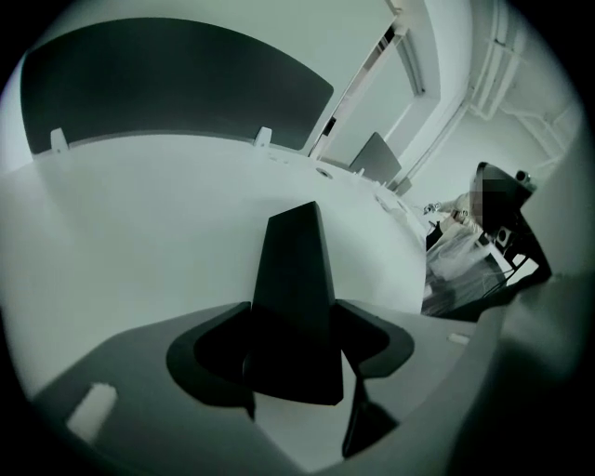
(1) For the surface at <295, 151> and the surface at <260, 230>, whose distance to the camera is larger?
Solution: the surface at <295, 151>
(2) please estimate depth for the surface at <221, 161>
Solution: 9.4 inches
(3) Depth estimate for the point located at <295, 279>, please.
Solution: 4.4 inches
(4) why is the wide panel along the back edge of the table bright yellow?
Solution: it isn't, it's dark grey or black
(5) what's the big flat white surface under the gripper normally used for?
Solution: working at or putting things on
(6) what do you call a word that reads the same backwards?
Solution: a palindrome
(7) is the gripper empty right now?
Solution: No, it's holding a dark block-like object.
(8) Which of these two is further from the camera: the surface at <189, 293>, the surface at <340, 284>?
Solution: the surface at <340, 284>
